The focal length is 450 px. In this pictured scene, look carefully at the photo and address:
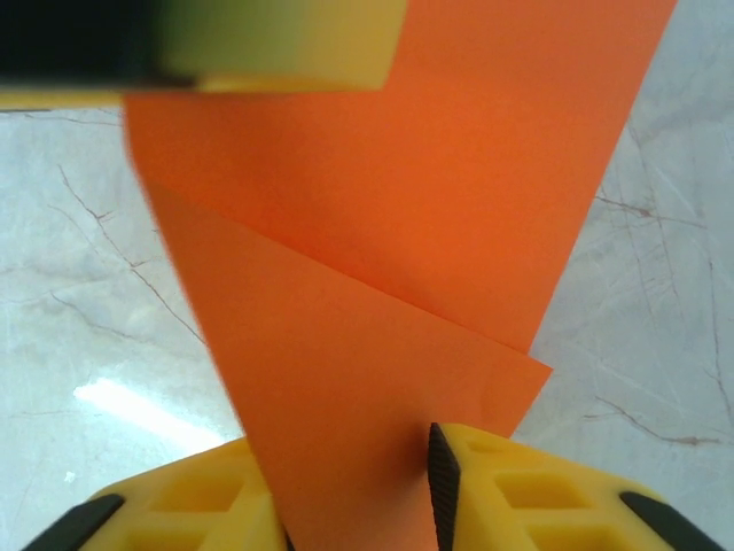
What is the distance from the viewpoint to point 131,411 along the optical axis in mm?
109

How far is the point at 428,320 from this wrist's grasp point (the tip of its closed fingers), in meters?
0.03

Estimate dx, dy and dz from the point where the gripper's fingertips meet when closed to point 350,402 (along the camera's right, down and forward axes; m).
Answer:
(-0.003, -0.013, -0.015)

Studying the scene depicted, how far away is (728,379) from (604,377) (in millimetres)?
28

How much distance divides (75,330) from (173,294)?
27 millimetres

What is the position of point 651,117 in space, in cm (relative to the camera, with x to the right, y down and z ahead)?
(6.7, -3.7, 10.3)

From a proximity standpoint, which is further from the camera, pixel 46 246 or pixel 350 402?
pixel 46 246

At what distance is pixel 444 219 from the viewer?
10.1cm

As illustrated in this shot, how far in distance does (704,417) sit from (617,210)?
52 mm

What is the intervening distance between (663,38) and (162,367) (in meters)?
0.14

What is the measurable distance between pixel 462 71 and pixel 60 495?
0.14 metres

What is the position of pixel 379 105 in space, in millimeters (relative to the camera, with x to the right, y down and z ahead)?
(4, -38, 101)

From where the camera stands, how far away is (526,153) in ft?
0.33

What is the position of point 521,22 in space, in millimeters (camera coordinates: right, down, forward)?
(35, -57, 99)

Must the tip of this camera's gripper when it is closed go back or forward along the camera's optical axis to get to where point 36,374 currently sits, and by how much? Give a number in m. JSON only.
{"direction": "forward", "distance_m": 0.017}

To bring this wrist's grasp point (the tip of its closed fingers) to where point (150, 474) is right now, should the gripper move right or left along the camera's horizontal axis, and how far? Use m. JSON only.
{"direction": "left", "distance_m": 0.035}

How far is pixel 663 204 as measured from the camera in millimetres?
103

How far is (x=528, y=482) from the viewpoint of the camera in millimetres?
70

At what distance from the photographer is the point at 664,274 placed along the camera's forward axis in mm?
103

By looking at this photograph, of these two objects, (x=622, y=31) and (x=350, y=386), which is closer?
(x=350, y=386)

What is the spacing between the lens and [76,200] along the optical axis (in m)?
0.11

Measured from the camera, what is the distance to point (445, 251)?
102 mm

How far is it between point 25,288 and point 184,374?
0.04 m

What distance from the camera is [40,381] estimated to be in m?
0.11
